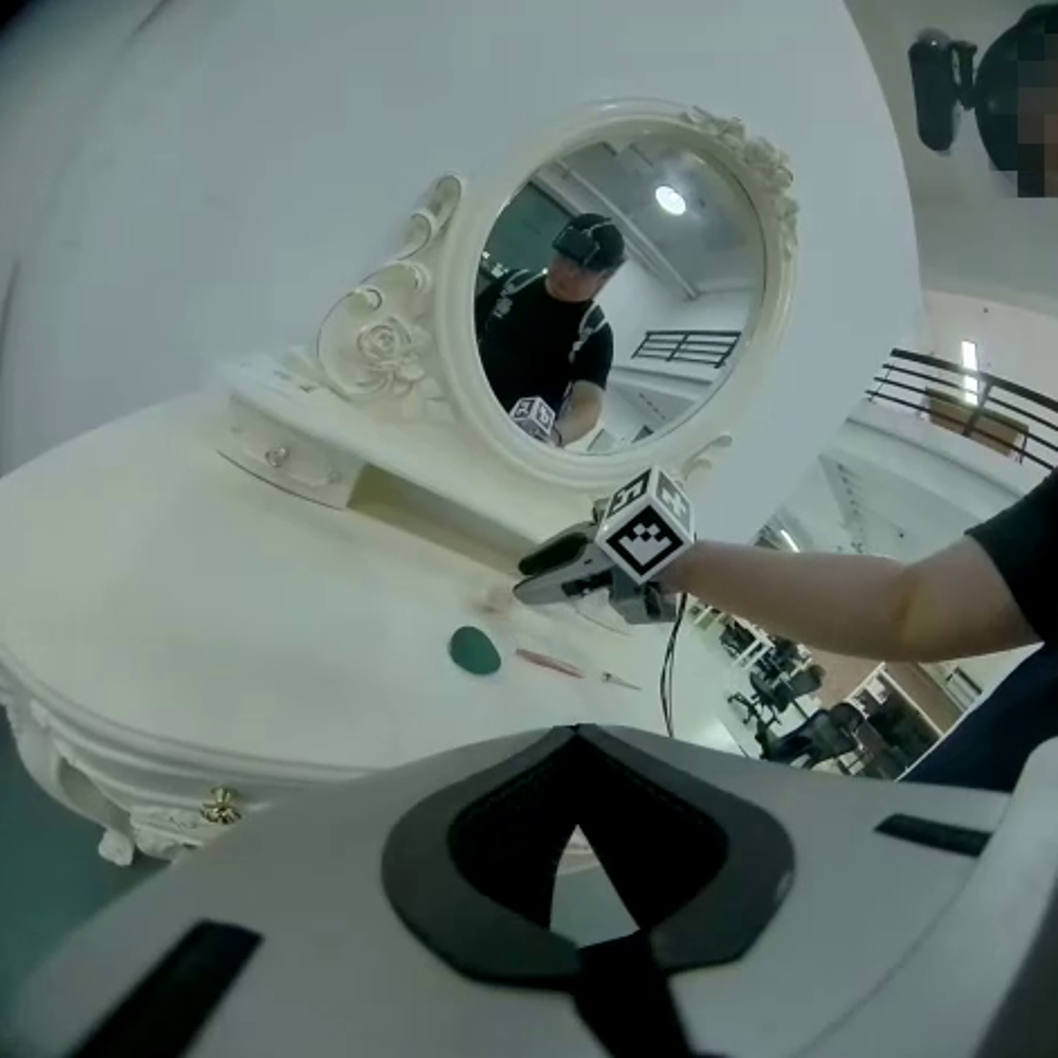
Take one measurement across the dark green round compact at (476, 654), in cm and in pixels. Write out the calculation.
Actual span ≈ 5.7 cm
Endpoints: (454, 632), (494, 672)
Span in the image = √((494 - 454)² + (672 - 632)²) = 57 px
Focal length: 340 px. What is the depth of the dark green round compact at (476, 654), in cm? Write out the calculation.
Depth = focal length × actual span / span in the image = 340 × 5.7 / 57 = 34.0 cm
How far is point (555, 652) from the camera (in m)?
0.437
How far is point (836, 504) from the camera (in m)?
2.856
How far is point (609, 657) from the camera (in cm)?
51.9
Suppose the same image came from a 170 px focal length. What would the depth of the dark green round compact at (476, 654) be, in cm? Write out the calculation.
Depth = focal length × actual span / span in the image = 170 × 5.7 / 57 = 17.0 cm
